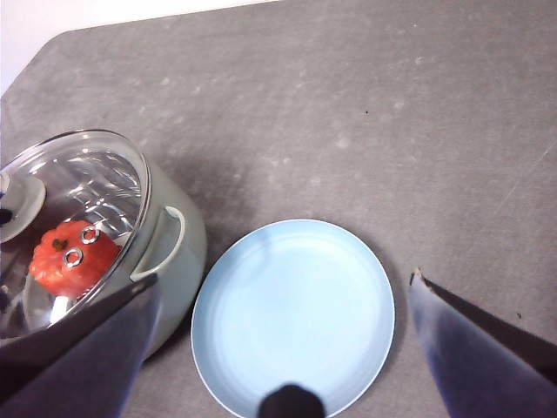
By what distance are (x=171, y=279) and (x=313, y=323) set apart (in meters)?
0.143

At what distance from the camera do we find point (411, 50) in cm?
54.8

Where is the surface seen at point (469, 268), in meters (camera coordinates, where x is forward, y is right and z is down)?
(0.371, 0.173, 0.057)

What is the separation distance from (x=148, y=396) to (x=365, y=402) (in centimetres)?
21.6

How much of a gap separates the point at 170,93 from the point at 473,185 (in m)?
0.496

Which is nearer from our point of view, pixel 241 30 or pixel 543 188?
pixel 543 188

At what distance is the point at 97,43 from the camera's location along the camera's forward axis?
847mm

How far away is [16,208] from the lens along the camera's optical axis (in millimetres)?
343

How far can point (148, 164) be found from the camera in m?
0.381

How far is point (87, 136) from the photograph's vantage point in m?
0.428

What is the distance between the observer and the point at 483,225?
0.388 m

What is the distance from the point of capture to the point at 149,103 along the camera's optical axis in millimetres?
668

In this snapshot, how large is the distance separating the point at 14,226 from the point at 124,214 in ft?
0.504

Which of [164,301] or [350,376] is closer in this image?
[350,376]

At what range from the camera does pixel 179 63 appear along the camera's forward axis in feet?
2.322

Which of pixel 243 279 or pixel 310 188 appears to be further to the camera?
pixel 310 188

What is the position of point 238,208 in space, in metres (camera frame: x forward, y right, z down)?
(0.492, -0.060, 0.001)

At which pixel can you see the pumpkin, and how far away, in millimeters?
(71,259), 381 millimeters
